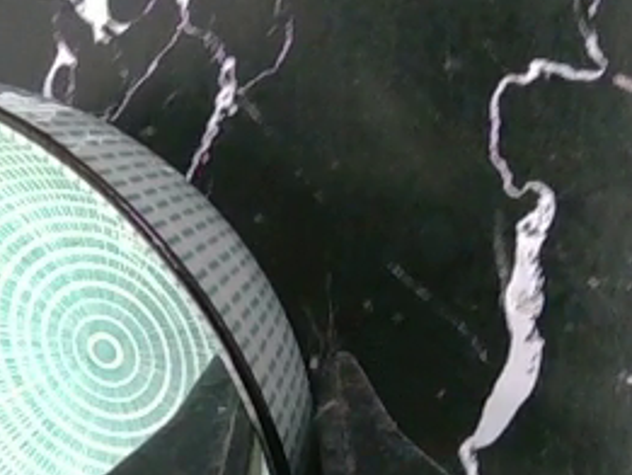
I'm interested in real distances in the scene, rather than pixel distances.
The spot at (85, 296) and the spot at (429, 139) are 7 centimetres apart.
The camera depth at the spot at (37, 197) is 16 centimetres.
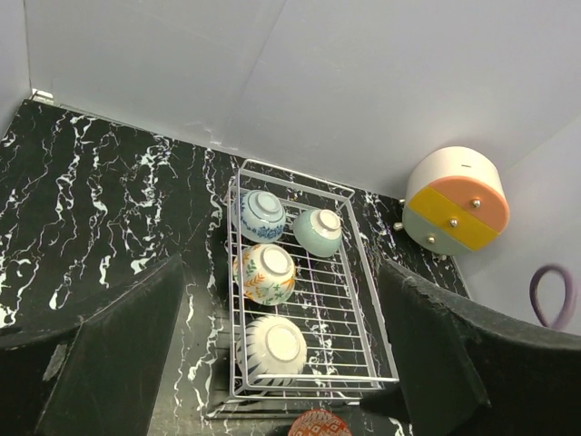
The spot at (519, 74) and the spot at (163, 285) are 95 centimetres apart.
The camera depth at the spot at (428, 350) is 10 centimetres.
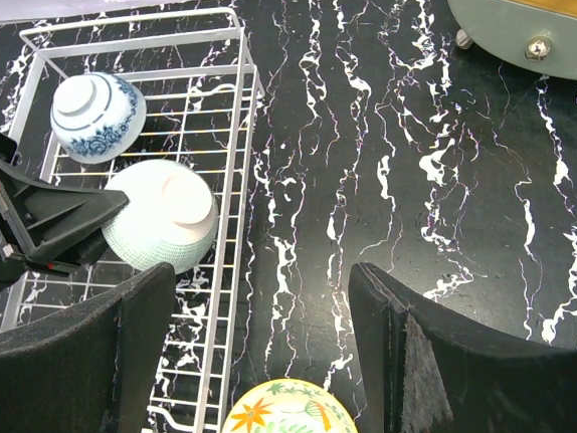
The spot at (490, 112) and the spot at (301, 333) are 32 centimetres apart.
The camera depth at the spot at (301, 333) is 40 centimetres.
